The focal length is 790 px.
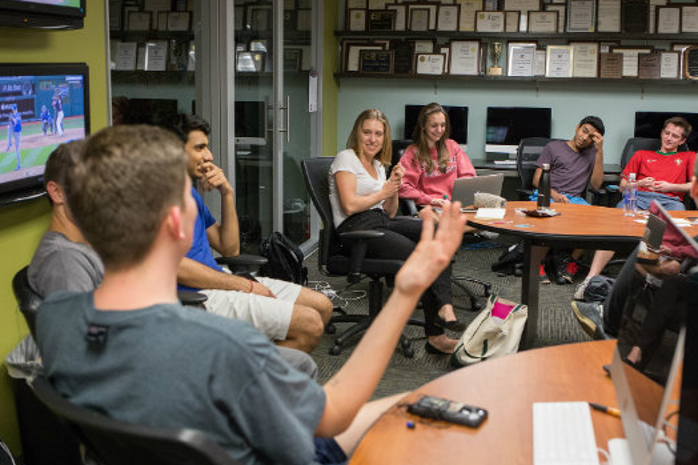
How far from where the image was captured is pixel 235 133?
487cm

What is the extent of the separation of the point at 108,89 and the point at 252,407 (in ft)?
8.09

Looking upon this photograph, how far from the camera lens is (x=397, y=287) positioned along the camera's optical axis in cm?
133

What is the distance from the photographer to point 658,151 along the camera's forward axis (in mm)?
5840

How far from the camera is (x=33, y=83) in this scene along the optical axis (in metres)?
2.67

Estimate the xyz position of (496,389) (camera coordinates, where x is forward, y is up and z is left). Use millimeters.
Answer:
(1618, -324, -304)

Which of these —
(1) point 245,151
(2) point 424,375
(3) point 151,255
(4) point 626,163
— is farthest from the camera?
(4) point 626,163

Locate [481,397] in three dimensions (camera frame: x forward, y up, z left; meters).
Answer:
(1.58, -0.33, -0.27)

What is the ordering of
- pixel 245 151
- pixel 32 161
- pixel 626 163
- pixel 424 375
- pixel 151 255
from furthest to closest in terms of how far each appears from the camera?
pixel 626 163
pixel 245 151
pixel 424 375
pixel 32 161
pixel 151 255

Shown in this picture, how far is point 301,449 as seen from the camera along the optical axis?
1164 millimetres

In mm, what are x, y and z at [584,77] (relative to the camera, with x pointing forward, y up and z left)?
(6387, 1270, -1933)

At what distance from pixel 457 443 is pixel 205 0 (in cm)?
375

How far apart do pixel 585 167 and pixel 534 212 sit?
1.92 meters

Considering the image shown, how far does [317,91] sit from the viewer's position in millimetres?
6472

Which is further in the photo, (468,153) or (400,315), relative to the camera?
(468,153)

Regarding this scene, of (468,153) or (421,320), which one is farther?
(468,153)

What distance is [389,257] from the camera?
12.6 ft

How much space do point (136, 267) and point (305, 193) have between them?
204 inches

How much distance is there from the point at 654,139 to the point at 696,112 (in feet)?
1.75

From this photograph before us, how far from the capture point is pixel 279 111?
5.56 meters

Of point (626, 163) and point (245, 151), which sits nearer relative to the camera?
point (245, 151)

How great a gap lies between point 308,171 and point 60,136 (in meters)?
1.40

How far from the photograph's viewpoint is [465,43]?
6.64 m
